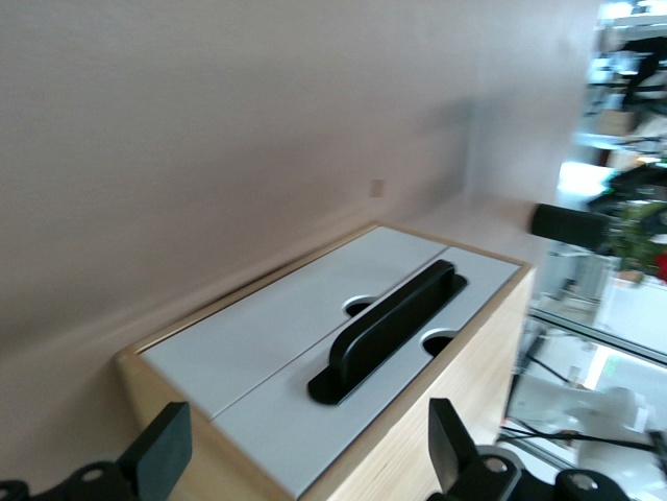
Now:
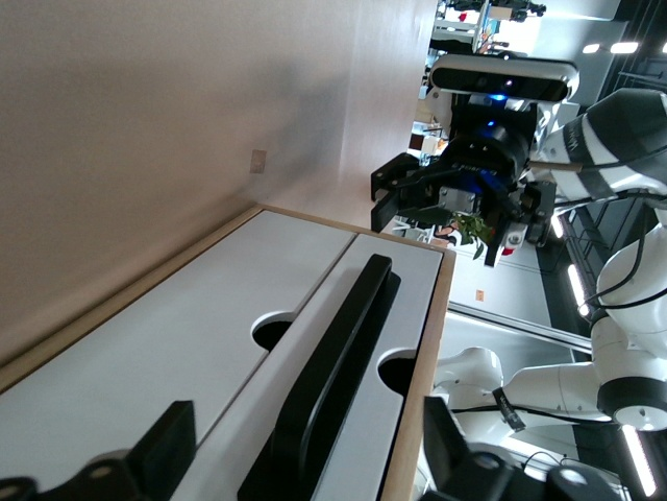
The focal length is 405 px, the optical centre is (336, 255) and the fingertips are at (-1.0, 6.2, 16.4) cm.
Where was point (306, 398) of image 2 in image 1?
[350, 336]
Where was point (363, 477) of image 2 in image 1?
[381, 394]
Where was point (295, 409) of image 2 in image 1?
[342, 341]
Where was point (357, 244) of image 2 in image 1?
[445, 254]
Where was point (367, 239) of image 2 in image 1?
[455, 251]
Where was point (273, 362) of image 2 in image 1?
[348, 324]
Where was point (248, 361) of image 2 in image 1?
[336, 322]
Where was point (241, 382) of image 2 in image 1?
[327, 332]
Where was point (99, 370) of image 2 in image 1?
[253, 314]
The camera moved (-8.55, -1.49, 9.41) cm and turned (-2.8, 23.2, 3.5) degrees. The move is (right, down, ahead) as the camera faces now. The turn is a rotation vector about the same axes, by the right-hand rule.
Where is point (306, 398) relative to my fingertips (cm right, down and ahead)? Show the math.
Match in image 1: (350, 336)
Lens distortion: small
Without the rotation = (350, 336) rotated by (2.8, -23.2, -3.5) degrees = (184, 324)
Shift in x = 184 − 306 = -122 px
Pixels from centre = 184 − 336 = -152 px
Depth = (focal length × move right − pixels from centre × move ahead) ÷ shift = (405 × (-8.55) − (-152) × 9.41) ÷ (-122) = (-3462.75 − (-1430.32)) ÷ (-122) = -2032.43 ÷ (-122) = 16.7 cm
Right of the camera = (x − centre x) × depth ÷ focal length = (306 − 336) × 16.7 ÷ 405 = -1.2 cm
Down from the camera = (y − centre y) × depth ÷ focal length = (398 − 255) × 16.7 ÷ 405 = 5.9 cm
Offset = (right, down, depth) − fingertips = (-1.2, 5.9, 16.7) − (-1.0, 6.2, 16.4) = (-0.2, -0.3, 0.3) cm
Would closing now pinch that exact spot? yes
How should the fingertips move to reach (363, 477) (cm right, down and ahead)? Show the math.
Match in image 1: (381, 394)
Lens distortion: small
Without the rotation = (381, 394) rotated by (2.8, -23.2, -3.5) degrees = (222, 378)
Shift in x = 222 − 363 = -141 px
Pixels from centre = 222 − 336 = -114 px
Depth = (focal length × move right − pixels from centre × move ahead) ÷ shift = (405 × (-8.55) − (-114) × 9.41) ÷ (-141) = (-3462.75 − (-1072.74)) ÷ (-141) = -2390.01 ÷ (-141) = 17.0 cm
Right of the camera = (x − centre x) × depth ÷ focal length = (363 − 336) × 17.0 ÷ 405 = 1.1 cm
Down from the camera = (y − centre y) × depth ÷ focal length = (477 − 255) × 17.0 ÷ 405 = 9.3 cm
Offset = (right, down, depth) − fingertips = (1.1, 9.3, 17.0) − (-1.0, 6.2, 16.4) = (2.1, 3.1, 0.6) cm
Would closing now pinch that exact spot? no
